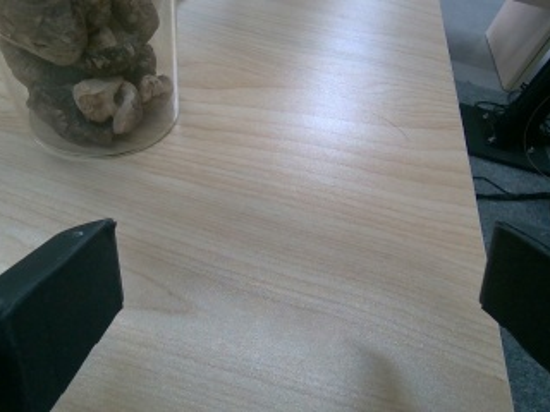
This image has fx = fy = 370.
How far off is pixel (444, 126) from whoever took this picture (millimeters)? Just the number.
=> 199
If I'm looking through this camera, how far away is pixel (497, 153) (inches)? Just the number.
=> 51.6
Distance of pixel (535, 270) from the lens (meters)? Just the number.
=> 0.076
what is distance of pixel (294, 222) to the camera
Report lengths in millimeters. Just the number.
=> 143
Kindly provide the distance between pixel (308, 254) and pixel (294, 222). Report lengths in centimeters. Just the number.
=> 1.5
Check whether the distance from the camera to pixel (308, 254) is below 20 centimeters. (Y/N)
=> Y.
